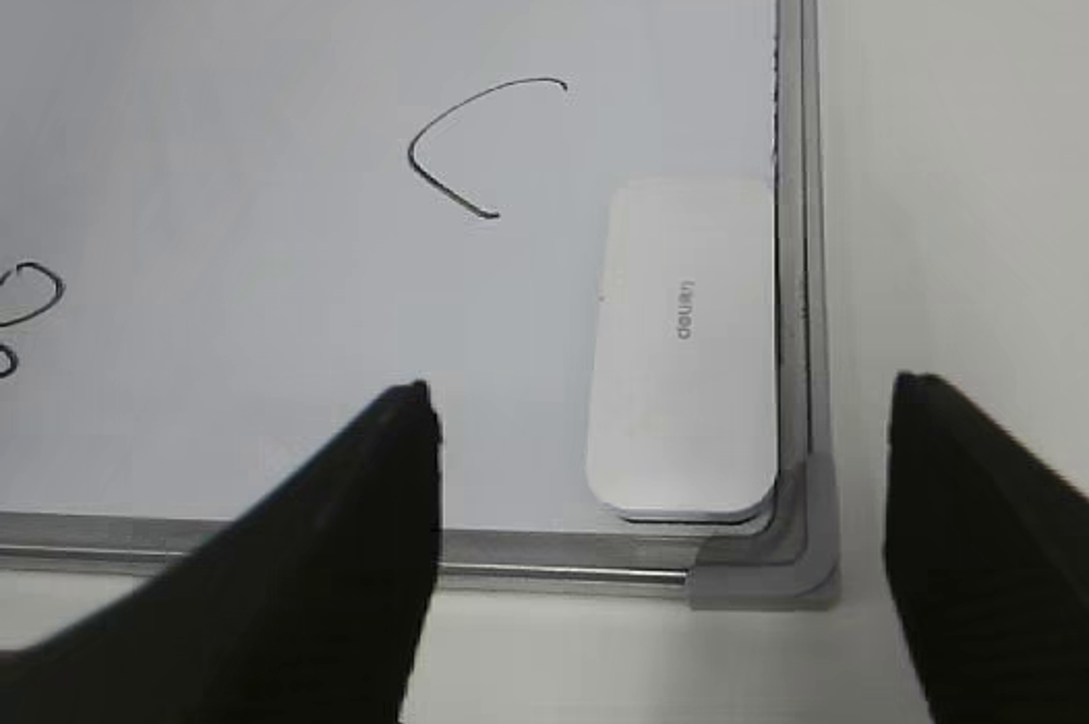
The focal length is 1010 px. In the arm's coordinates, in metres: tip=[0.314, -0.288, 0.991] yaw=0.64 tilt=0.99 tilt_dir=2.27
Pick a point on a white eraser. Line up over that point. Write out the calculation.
White eraser: pixel (684, 404)
Spot straight below the gripper: (707, 708)
Error right in the picture ≈ -0.004 m
Error up in the picture ≈ 0.093 m
Picture right, in the arm's axes = (cos(yaw), sin(yaw)) = (cos(0.64), sin(0.64)) = (0.802, 0.597)
Picture up, in the arm's axes = (-sin(yaw), cos(yaw)) = (-0.597, 0.802)
Move = error right * picture right + error up * picture up = -0.004 * (0.802, 0.597) + 0.093 * (-0.597, 0.802) = (-0.059, 0.072) m
Goal = tip + move = (0.314, -0.288) + (-0.059, 0.072) = (0.255, -0.216) m
Length of the move = sqrt((-0.059)^2 + 0.072^2) = 0.093 m
Lined up before the move (within 0.02 m)? 0.093 >= 0.02, so no
